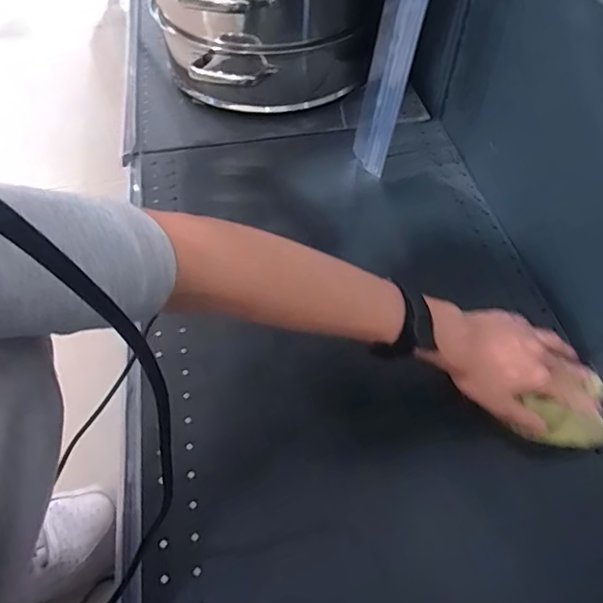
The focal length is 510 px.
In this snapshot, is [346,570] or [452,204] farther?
[452,204]

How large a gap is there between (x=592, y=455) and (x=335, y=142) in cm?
50.9

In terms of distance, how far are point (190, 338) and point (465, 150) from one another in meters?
0.471

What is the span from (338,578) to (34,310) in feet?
1.089

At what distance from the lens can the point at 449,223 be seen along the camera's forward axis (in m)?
0.649

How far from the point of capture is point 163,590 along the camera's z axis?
0.425 meters

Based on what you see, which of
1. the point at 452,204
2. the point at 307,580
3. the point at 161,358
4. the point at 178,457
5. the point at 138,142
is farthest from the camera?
the point at 138,142

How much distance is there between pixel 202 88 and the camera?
2.584ft

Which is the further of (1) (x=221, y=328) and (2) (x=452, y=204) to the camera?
(2) (x=452, y=204)

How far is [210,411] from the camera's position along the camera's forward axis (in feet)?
1.677

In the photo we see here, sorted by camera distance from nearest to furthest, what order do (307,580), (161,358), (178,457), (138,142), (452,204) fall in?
(307,580), (178,457), (161,358), (452,204), (138,142)

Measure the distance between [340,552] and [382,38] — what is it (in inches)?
21.85

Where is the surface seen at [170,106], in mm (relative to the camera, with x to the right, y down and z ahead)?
(-207, -312, 796)

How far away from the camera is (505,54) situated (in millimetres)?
608

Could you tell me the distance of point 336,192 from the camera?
0.694 m

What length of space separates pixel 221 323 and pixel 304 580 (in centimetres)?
25.3

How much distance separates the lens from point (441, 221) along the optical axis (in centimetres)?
65.3

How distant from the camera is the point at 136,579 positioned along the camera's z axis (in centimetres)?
42.9

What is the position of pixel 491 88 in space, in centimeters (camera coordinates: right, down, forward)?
(24.9, -28.0, 64.8)

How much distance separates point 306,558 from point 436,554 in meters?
0.108

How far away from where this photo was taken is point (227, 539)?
0.446 meters

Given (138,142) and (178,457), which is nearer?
(178,457)

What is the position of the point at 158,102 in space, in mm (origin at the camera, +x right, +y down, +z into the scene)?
(-228, -323, 808)
